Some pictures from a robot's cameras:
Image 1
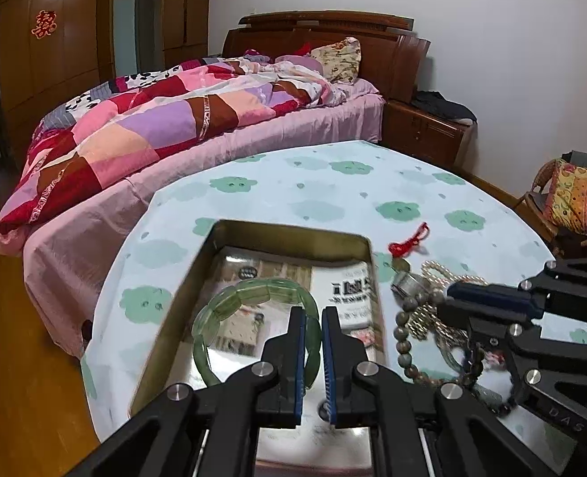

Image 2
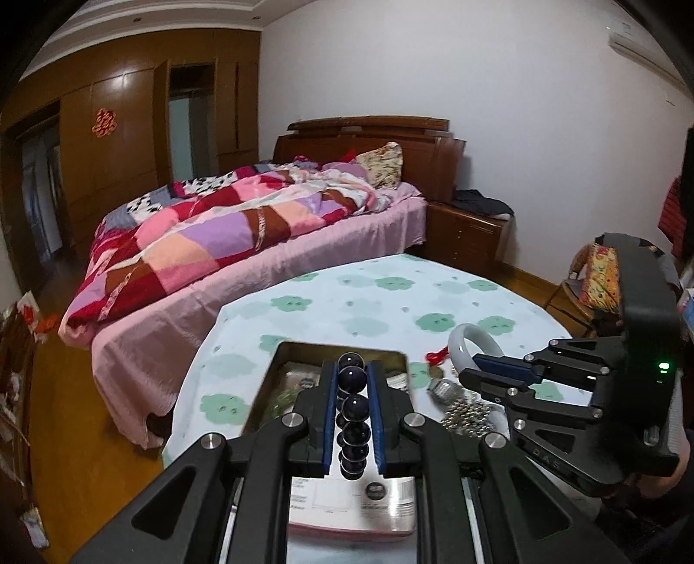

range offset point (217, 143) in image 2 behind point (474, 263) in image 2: 37.6in.
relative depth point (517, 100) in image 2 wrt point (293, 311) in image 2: 29.7in.
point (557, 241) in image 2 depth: 56.4in.
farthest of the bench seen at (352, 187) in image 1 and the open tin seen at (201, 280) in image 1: The bench.
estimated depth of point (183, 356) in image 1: 7.4in.
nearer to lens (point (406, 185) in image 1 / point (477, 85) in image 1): Point (406, 185) in image 1.
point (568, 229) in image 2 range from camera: 52.9in.
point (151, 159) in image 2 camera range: 81.5in.
